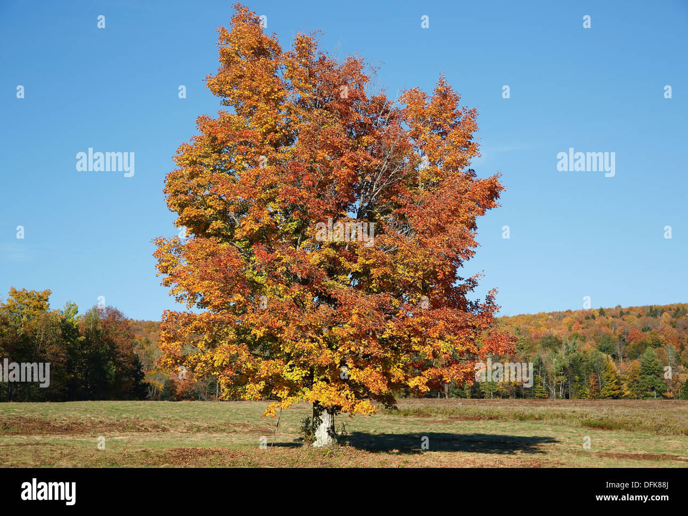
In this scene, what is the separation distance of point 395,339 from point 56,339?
222 ft

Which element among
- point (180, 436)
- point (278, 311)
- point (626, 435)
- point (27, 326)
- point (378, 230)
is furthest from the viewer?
point (27, 326)

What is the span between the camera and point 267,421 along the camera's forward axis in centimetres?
4854

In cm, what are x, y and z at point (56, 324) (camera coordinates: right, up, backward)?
(-4094, -943, -7650)

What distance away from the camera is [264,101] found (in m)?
24.5

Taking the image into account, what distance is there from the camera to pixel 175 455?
823 inches

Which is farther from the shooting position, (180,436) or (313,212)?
(180,436)

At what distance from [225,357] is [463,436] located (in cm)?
2521

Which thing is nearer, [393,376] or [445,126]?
[393,376]

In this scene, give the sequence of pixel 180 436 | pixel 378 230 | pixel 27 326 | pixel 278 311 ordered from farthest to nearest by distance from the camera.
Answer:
pixel 27 326, pixel 180 436, pixel 378 230, pixel 278 311

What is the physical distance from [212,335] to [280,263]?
14.8 ft

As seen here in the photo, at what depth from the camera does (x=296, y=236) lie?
80.0 feet

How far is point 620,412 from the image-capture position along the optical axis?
66.5 metres

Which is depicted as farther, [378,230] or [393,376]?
[378,230]

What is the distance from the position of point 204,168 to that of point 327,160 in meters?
6.02

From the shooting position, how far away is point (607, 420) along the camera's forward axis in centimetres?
5199

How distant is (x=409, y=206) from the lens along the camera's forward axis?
916 inches

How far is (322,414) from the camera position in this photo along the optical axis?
78.8 ft

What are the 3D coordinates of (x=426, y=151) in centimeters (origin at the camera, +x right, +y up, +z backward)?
(387, 503, -2529)

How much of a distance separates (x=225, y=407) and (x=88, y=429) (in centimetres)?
2970

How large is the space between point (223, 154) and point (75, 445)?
14.6 m

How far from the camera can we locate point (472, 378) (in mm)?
22570

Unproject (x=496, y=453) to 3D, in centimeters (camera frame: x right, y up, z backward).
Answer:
(770, -989, -2710)
